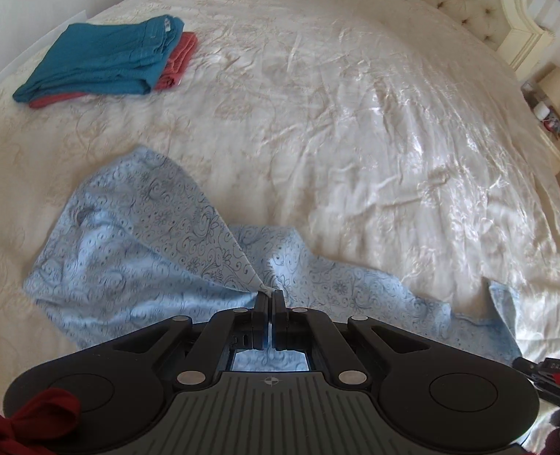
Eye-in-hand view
From the camera, how far is the surface at <307, 267>?
Answer: 28.7 centimeters
dist the surface at <307, 267> to the surface at <200, 127>?
Answer: 23.2 centimeters
Seen from the camera, which is farther off, the surface at <229, 189> or the surface at <448, 85>?
Answer: the surface at <448, 85>
Give the 3D distance separating the surface at <280, 8> and the surface at <447, 122>.
Answer: 53.6 centimeters
The surface at <231, 158> is how far from the camera?
Answer: 33.6 centimeters
Of the surface at <200, 127> and the surface at <447, 122>, which lies nearer to the camera?
Answer: the surface at <200, 127>
Less than 100 centimeters from the camera: is that where the surface at <280, 8> is? Yes or no?
Answer: yes
Distance from the surface at <448, 85> to the surface at <231, 158>?
Answer: 72.1 centimeters
